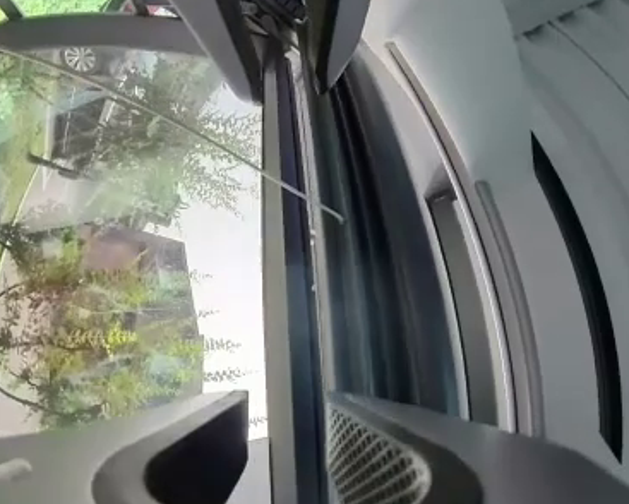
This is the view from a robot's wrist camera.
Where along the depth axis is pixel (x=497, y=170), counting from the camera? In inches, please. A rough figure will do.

Maybe 28 inches.

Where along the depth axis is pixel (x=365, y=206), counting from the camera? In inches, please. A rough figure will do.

Maybe 7 inches.

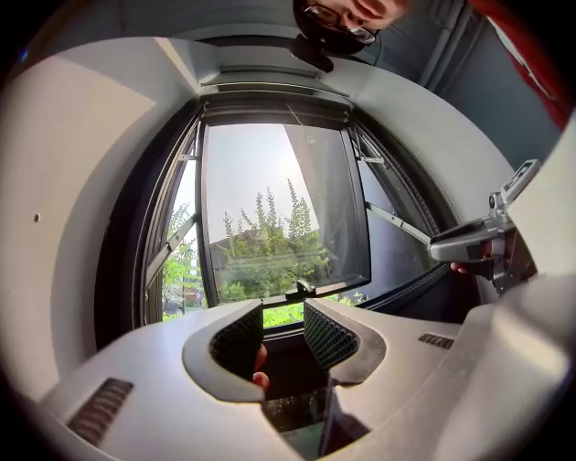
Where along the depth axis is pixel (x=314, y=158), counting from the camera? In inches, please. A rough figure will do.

Maybe 22 inches.

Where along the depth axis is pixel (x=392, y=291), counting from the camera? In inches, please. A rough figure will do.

Maybe 8 inches.

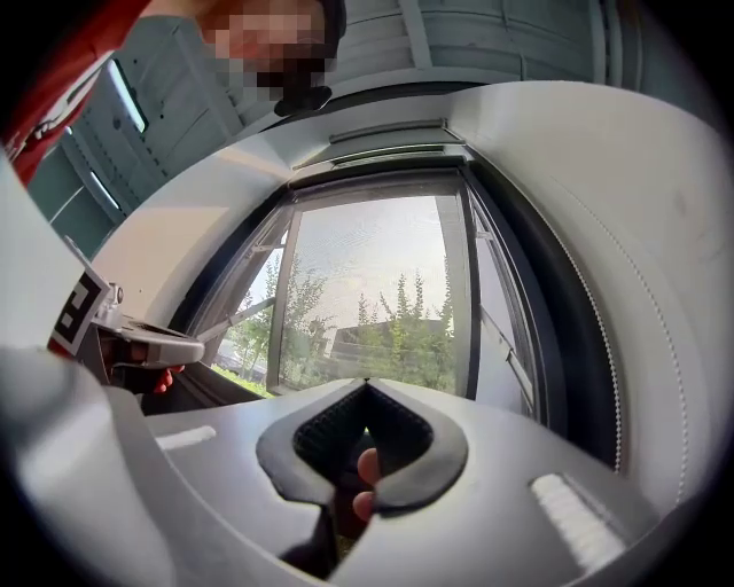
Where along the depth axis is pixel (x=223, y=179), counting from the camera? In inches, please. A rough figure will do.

Maybe 15 inches.

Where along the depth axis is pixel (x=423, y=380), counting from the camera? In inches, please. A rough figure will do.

Maybe 18 inches.

